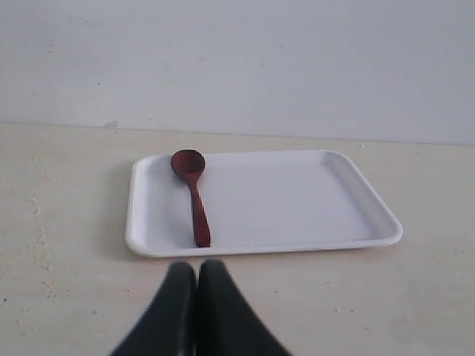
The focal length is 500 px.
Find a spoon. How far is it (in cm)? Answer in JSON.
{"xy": [187, 163], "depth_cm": 59.3}
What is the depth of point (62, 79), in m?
0.696
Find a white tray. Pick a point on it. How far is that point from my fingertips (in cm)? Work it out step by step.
Where the fingertips would meet: pixel (197, 296), depth ~ 12.0 cm
White tray: pixel (284, 200), depth ~ 54.3 cm
Forward = object depth - fingertip depth = 54.3 - 12.0 = 42.3 cm
Right of the fingertips ~ 9.3 cm
Down from the fingertips ~ 0.8 cm
Total distance = sqrt(forward**2 + right**2 + down**2) = sqrt(42.3**2 + 9.3**2 + 0.8**2) = 43.3 cm
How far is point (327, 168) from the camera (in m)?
0.605
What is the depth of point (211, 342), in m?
0.084
